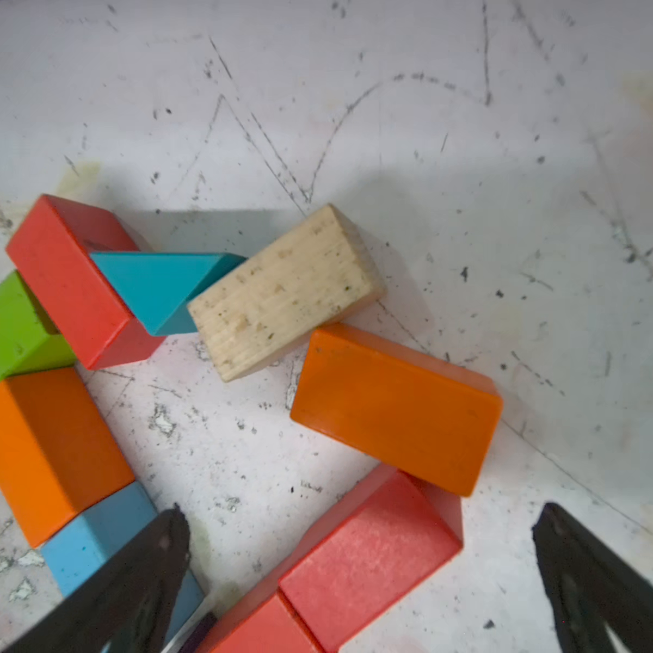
the teal triangle/the light blue brick located at x=76, y=552 closer to jaws: The teal triangle.
the orange block located at x=47, y=445 distance along gripper axis: 4.7 centimeters.
the orange block located at x=47, y=445 horizontal side vs hand: Left.
